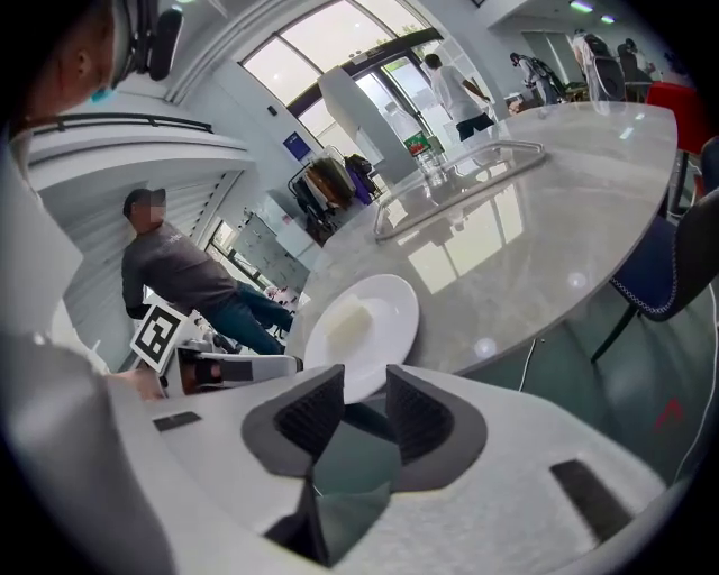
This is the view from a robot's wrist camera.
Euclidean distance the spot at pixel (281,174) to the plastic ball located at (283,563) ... no plastic ball visible
spatial distance the spot at pixel (510,363) to the spot at pixel (288,134) ... 3609 millimetres
can see the plate ... yes
